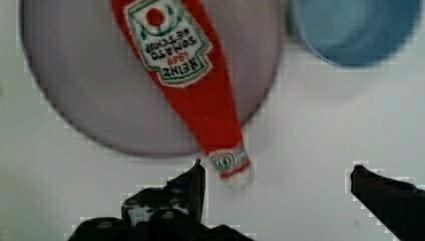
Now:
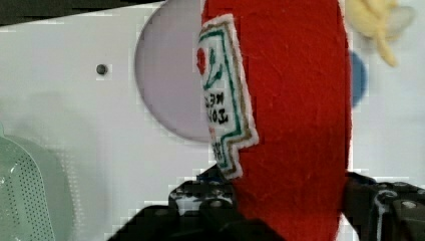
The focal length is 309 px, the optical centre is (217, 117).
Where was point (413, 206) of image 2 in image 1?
on the gripper
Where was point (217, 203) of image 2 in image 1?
on the gripper
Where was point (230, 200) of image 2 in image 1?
on the gripper
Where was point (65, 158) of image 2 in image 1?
out of view
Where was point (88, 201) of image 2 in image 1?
out of view
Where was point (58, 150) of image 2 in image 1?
out of view
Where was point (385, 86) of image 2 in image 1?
out of view
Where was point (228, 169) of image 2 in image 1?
moved
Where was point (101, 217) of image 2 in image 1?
out of view
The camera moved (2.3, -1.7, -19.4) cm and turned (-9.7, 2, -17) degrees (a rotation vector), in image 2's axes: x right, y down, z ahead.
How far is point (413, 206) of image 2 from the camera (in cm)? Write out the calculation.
Same point in image 1: it moves with the camera, so can't triangulate
Estimated depth ≈ 10.9 cm
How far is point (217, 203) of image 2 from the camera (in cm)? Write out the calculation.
Same point in image 1: it moves with the camera, so can't triangulate
Estimated depth ≈ 11.0 cm
